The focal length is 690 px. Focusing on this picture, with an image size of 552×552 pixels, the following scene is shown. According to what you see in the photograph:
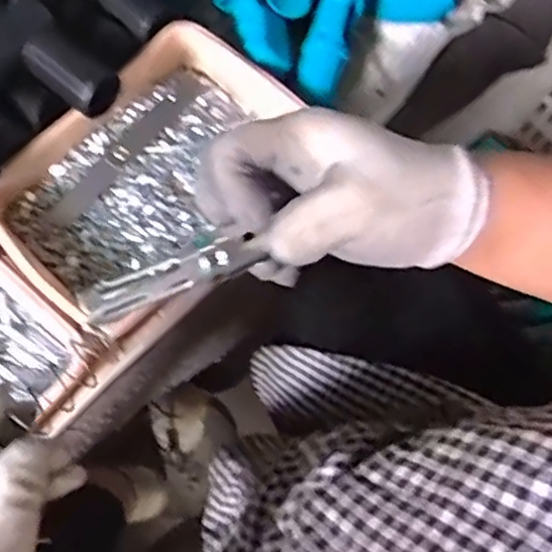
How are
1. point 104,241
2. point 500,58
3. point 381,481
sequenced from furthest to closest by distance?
point 500,58, point 104,241, point 381,481

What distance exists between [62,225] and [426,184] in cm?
24.9

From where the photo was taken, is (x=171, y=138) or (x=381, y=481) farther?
(x=171, y=138)

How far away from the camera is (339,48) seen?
48.4cm

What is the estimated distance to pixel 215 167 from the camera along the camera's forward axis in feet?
1.042

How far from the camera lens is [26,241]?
0.442m

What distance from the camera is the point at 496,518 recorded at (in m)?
0.280

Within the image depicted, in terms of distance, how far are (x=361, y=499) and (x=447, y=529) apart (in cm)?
5.0

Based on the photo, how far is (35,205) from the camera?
0.455 meters

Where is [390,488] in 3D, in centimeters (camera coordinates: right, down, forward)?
(5.2, 9.9, 33.2)

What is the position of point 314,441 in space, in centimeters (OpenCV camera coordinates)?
(2.4, 11.0, 46.7)

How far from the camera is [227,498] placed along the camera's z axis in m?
0.518

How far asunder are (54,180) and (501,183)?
0.284 meters

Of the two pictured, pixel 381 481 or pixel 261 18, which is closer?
pixel 381 481

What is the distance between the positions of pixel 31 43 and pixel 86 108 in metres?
0.057

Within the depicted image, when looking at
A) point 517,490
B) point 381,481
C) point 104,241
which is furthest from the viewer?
point 104,241

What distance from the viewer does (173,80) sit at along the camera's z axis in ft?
1.635

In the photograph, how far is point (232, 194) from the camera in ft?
1.038

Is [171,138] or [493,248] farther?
[171,138]

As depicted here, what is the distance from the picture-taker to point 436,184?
31.8cm

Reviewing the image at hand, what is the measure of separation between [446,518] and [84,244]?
27.9 centimetres

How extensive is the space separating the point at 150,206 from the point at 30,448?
0.214 meters

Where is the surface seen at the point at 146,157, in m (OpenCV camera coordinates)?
(-0.092, -0.084, 0.475)
